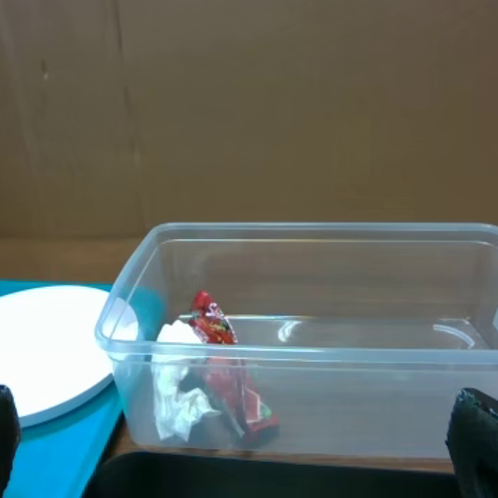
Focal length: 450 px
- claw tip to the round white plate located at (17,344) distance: 37.6cm.
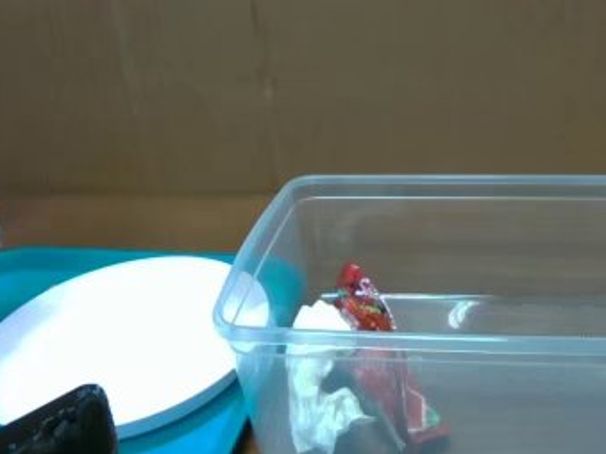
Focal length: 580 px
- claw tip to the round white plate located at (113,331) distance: 37.6cm.
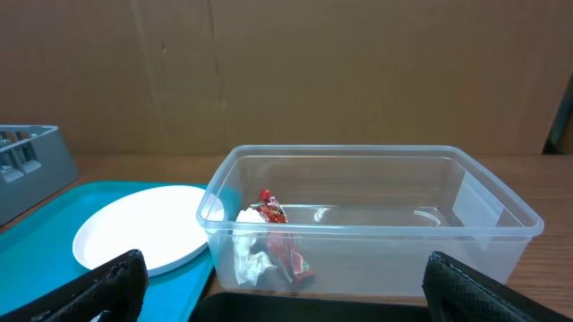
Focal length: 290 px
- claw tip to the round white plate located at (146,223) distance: 37.6cm.
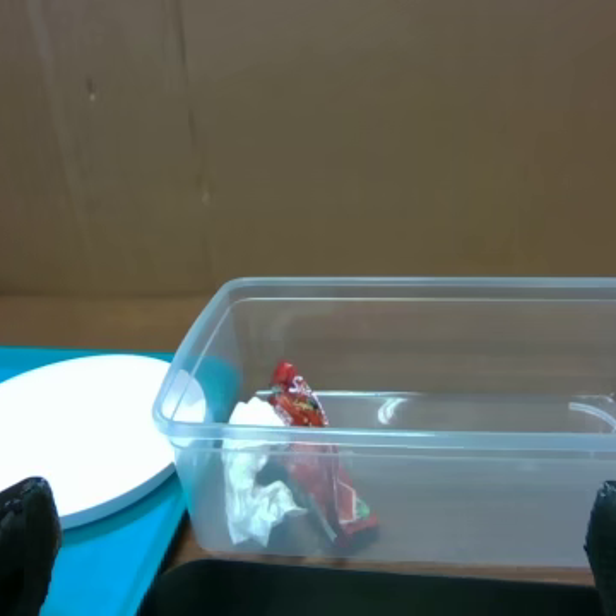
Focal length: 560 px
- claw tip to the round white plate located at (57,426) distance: 37.6cm.
